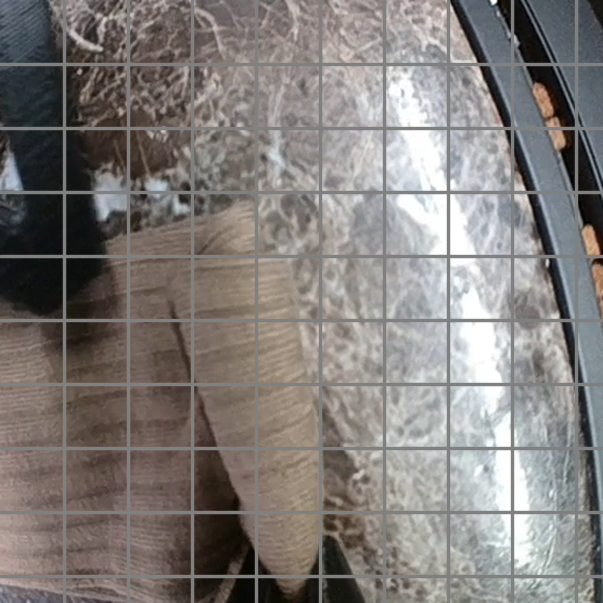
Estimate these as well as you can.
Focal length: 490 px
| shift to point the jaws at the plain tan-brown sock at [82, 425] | Left: 46 millimetres, up: 18 millimetres. |
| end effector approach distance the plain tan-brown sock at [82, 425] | 17 millimetres. |
